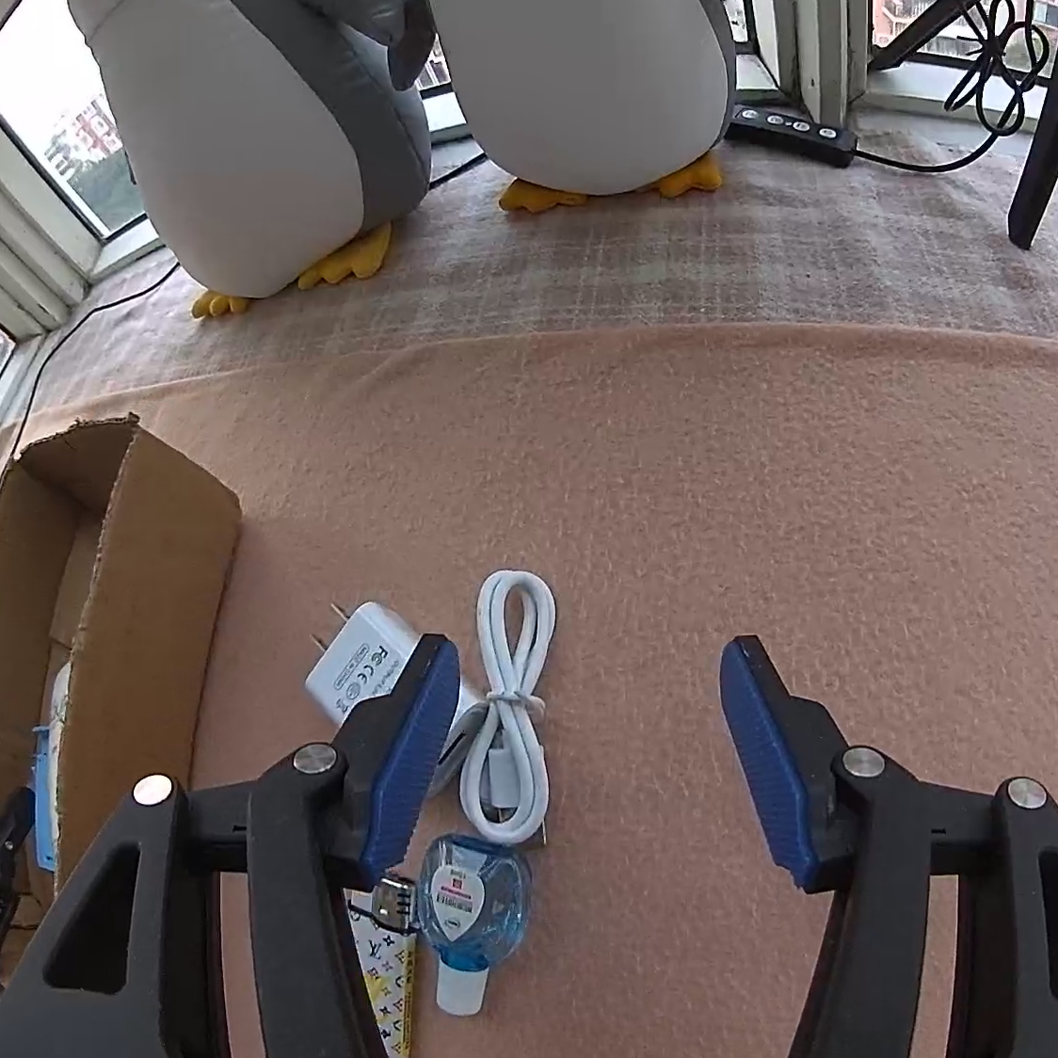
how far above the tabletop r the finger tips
0.029 m
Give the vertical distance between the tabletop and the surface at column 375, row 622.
0.022 m
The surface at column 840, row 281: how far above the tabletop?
0.000 m
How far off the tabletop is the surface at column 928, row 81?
0.020 m
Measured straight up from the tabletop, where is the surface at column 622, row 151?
0.030 m
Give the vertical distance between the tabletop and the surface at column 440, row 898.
0.016 m
